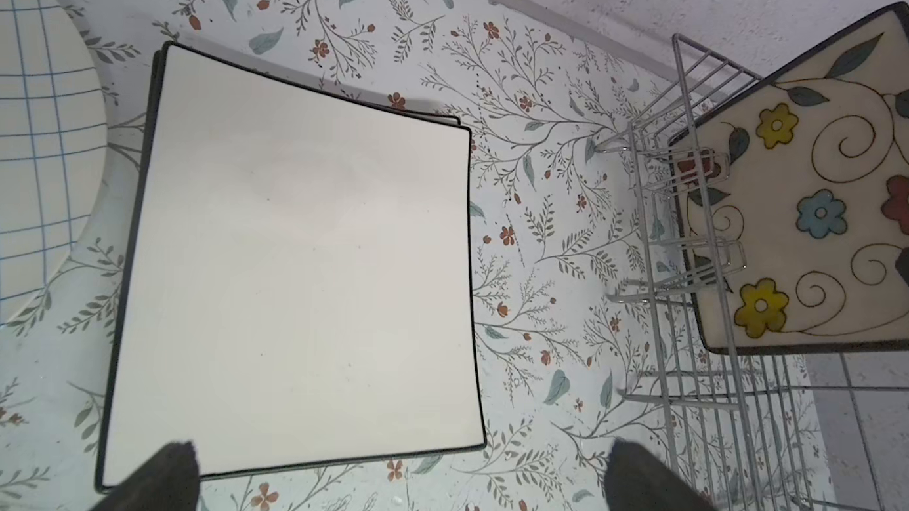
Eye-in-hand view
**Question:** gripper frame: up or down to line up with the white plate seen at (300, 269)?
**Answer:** down

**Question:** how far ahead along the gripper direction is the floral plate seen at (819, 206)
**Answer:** 23.9 centimetres

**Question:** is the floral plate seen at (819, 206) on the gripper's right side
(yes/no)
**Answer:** yes

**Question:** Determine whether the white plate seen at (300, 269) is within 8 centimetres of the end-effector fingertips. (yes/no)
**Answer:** no

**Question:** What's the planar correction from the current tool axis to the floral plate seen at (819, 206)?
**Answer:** right by 32.3 centimetres; down by 5.7 centimetres

